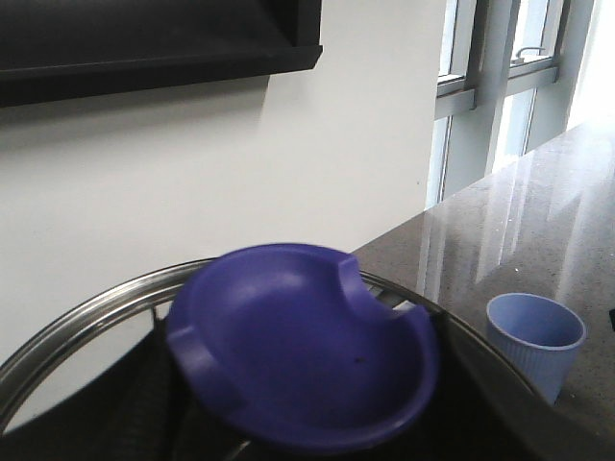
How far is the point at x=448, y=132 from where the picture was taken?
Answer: 167.6 centimeters
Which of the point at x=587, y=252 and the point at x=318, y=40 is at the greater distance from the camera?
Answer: the point at x=587, y=252
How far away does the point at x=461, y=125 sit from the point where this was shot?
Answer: 165.4 centimeters
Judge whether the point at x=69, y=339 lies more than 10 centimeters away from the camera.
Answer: yes
